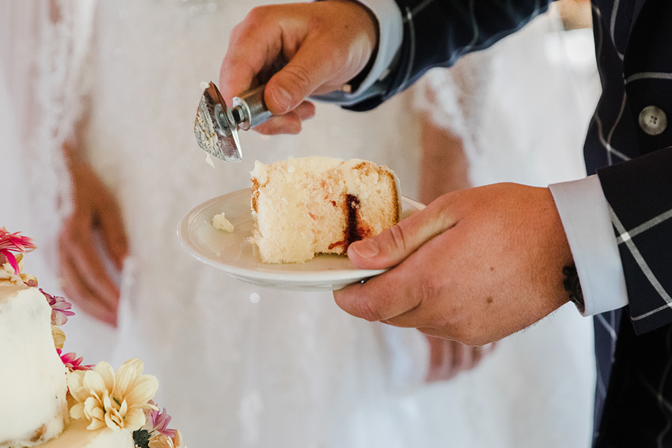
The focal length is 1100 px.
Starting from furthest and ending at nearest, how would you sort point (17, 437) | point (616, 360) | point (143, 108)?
1. point (143, 108)
2. point (616, 360)
3. point (17, 437)

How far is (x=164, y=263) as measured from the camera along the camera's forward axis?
6.46 ft

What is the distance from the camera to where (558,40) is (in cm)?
217

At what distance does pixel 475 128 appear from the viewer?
207 cm

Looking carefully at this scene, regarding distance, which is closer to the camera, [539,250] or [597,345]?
[539,250]

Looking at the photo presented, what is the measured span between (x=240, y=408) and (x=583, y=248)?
113 cm

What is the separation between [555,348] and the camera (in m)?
2.14

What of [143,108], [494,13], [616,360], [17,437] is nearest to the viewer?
[17,437]

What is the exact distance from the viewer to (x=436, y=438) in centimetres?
209

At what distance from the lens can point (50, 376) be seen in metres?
0.93

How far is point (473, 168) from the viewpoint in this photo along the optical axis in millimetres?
2062

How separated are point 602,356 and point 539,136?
88 cm

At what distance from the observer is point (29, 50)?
2.07 metres

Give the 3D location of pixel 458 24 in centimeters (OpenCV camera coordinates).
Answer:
(17, -27, 151)

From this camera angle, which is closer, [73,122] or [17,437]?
[17,437]

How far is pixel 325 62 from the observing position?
1.36 m

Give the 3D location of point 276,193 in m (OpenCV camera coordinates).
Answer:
(-0.06, -0.03, 1.14)

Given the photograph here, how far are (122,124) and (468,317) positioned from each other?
112 cm

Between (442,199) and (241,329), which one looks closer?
(442,199)

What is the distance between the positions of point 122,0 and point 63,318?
41.7 inches

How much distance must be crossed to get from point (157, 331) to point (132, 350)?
64 millimetres

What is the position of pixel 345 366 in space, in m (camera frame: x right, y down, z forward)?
(0.02, 0.27, 2.03)

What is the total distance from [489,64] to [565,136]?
0.22 meters
